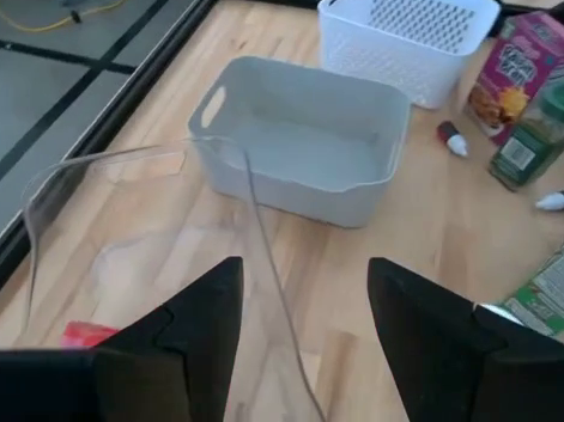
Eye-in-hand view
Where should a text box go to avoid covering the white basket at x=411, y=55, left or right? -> Left.
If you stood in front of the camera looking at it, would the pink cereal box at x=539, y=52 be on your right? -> No.
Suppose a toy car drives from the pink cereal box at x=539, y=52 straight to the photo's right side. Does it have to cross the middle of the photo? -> No.
